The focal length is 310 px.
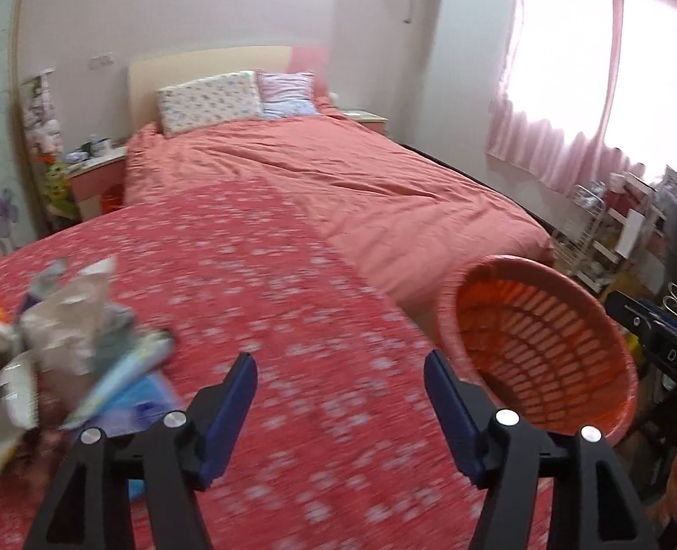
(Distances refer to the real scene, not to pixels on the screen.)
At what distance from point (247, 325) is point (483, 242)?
0.818m

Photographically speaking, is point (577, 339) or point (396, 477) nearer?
point (396, 477)

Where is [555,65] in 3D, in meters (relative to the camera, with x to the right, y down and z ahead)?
(1.575, -1.554, 1.450)

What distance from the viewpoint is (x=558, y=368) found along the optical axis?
0.360m

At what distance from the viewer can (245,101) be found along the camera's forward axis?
1735mm

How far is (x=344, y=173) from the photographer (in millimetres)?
1196

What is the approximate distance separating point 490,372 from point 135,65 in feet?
7.626

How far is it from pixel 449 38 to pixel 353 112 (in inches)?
49.48

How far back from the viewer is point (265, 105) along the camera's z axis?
1.834 metres

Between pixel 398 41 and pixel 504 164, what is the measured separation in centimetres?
151.4

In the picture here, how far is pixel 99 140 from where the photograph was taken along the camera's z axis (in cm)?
145.0

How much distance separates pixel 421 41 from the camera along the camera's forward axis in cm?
235.7

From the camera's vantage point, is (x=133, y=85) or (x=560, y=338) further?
(x=133, y=85)

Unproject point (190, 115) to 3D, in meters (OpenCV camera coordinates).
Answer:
(-0.909, -0.981, 1.564)

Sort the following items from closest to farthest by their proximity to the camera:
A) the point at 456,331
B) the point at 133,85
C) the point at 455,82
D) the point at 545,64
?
the point at 456,331 < the point at 133,85 < the point at 545,64 < the point at 455,82

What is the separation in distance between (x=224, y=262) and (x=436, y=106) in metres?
2.992

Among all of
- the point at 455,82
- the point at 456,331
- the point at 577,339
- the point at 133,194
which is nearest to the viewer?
the point at 456,331

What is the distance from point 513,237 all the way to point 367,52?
7.412ft

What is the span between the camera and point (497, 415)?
0.226ft

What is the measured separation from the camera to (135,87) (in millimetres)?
1389

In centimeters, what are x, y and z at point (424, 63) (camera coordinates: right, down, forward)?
(83.8, -210.0, 247.5)

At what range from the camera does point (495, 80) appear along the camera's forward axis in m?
1.983

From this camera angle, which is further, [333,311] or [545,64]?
[545,64]
